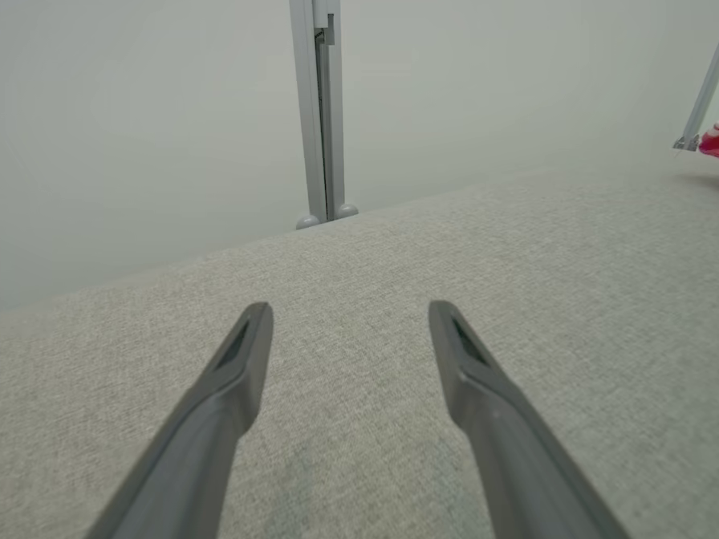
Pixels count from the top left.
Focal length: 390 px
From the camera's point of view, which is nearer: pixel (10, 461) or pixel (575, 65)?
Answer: pixel (10, 461)
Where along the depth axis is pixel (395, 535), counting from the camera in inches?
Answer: 4
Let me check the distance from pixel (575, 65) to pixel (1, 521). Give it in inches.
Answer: 36
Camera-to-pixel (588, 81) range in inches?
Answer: 30
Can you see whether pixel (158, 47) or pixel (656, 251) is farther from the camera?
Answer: pixel (158, 47)
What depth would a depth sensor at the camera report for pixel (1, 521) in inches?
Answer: 5
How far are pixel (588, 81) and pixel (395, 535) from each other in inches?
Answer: 35
